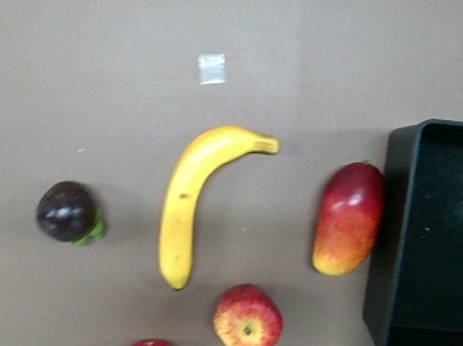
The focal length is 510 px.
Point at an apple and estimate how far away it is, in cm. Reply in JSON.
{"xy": [246, 317], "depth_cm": 51.5}
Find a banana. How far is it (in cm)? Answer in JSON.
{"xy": [220, 145], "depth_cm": 50.9}
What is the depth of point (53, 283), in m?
0.567
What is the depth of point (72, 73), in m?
0.531
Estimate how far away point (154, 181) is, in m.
0.551
